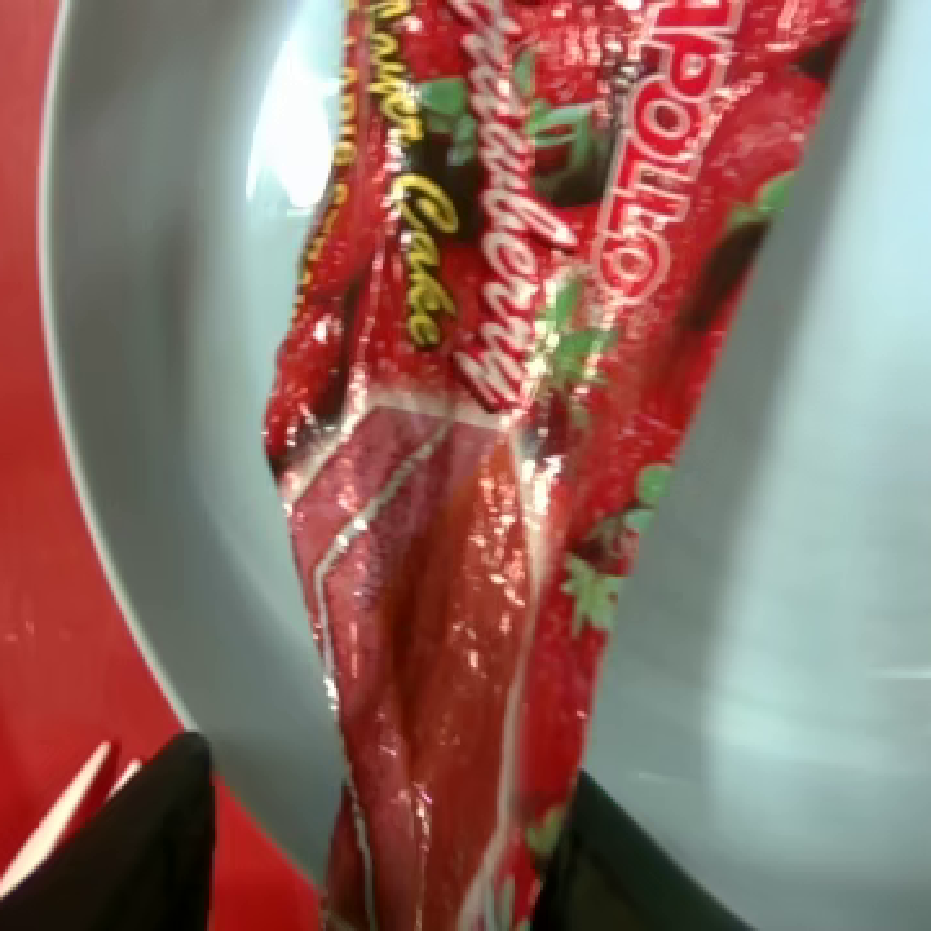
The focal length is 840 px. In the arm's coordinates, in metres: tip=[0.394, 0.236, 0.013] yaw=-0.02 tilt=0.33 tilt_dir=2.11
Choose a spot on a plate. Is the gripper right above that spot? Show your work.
Plate: pixel (890, 746)
Where the gripper would land: (359, 772)
Error right in the picture ≈ 0.061 m
Error up in the picture ≈ 0.002 m
Picture right, in the arm's axes = (cos(yaw), sin(yaw)) = (cos(-0.02), sin(-0.02)) = (1.000, -0.020)
Picture up, in the arm's axes = (-sin(yaw), cos(yaw)) = (0.020, 1.000)
Move = error right × picture right + error up × picture up = 0.061 × (1.000, -0.020) + 0.002 × (0.020, 1.000) = (0.061, 0.001) m
New position = tip + move = (0.394, 0.236) + (0.061, 0.001) = (0.455, 0.237) m
Distance to move = √(0.061² + 0.001²) = 0.061 m
Lined up (within 0.02 m)? 0.061 ≥ 0.02, so no
